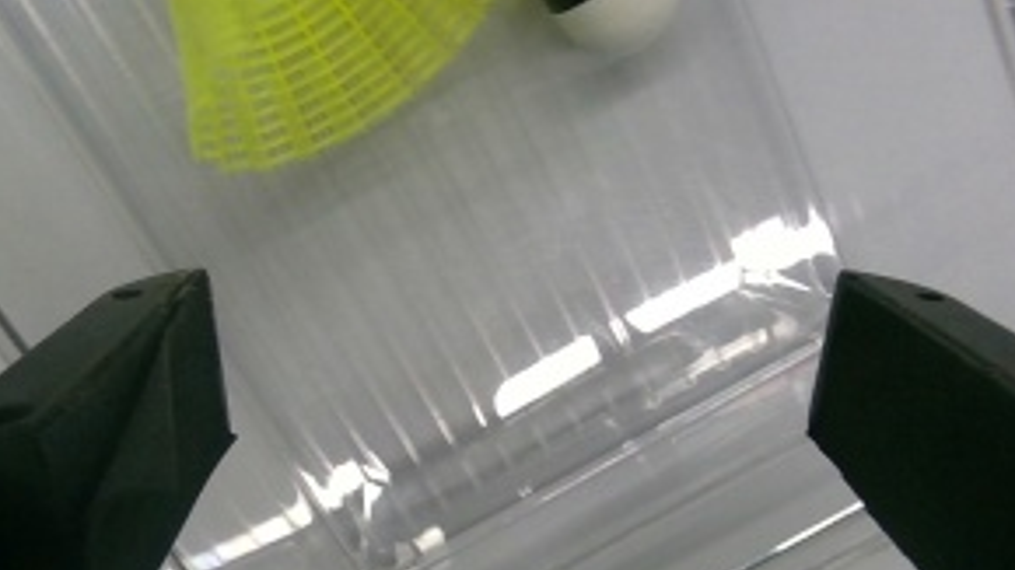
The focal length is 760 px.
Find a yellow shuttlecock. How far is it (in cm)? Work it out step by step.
Position in the image: (320, 22)
Edge pixels: (180, 55), (453, 55)
Size in pixels = 453 - 180 = 273 px
Physical size ~ 5.8 cm
Distance = focal length * physical size / size in pixels = 760 * 5.8 / 273 = 16.1 cm
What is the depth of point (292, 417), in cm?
19.3
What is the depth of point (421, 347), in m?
0.193
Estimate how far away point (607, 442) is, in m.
0.207
